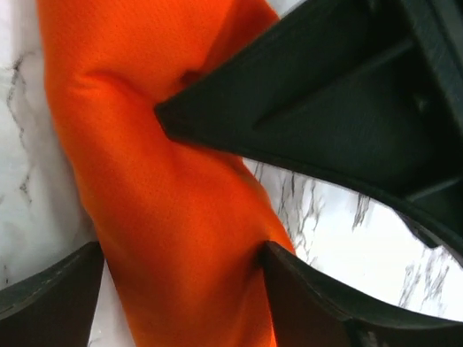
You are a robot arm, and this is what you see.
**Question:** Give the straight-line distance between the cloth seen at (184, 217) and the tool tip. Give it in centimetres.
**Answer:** 3

